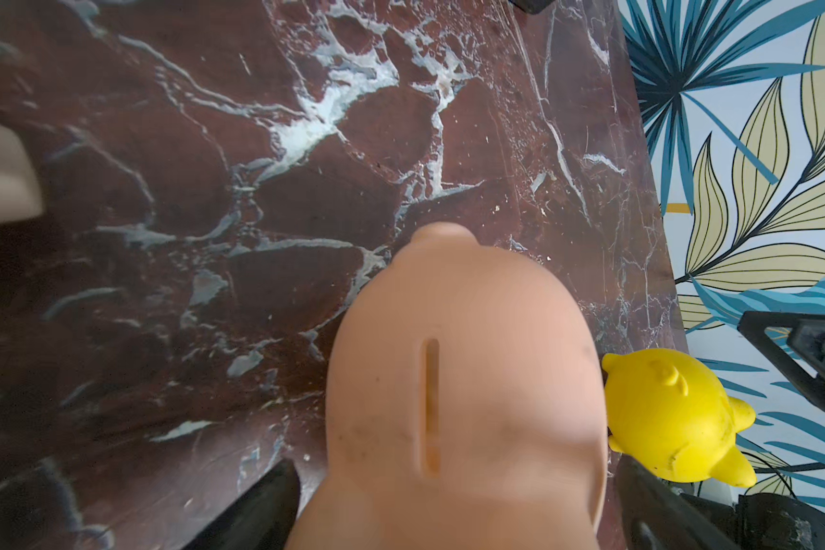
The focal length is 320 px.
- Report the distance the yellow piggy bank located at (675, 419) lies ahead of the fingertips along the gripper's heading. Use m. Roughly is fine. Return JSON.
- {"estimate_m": 0.13}
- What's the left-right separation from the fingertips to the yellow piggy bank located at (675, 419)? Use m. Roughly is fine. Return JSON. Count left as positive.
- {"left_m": -0.18}
